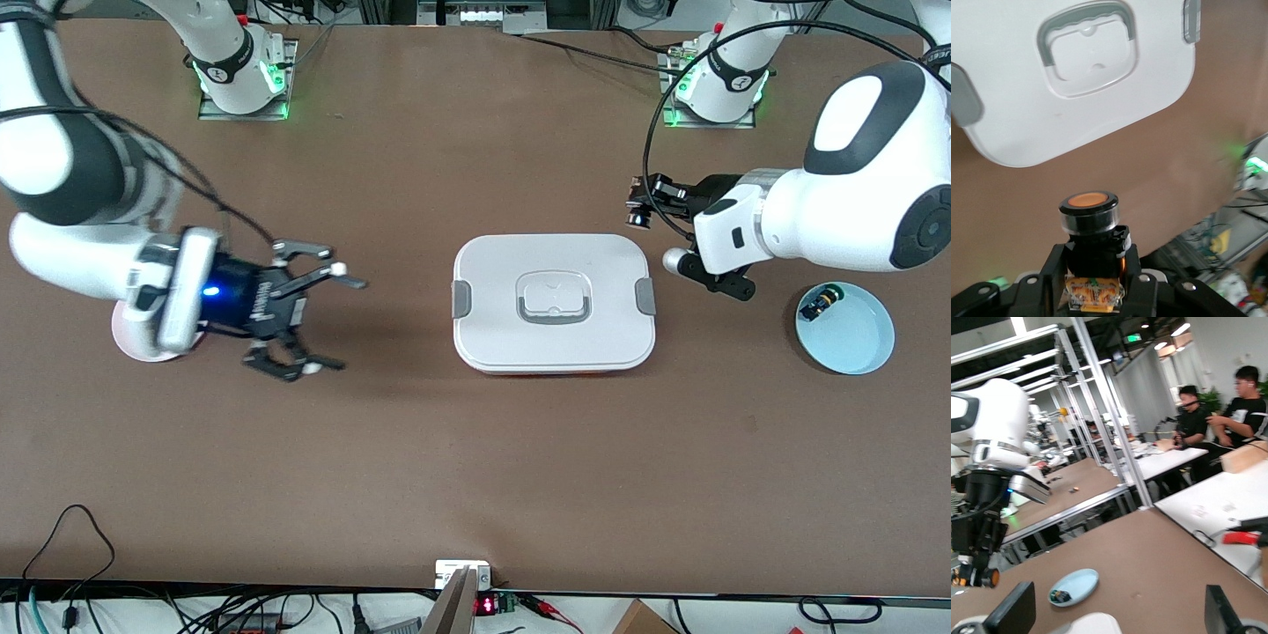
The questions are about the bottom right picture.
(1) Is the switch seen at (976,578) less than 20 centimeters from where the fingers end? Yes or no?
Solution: no
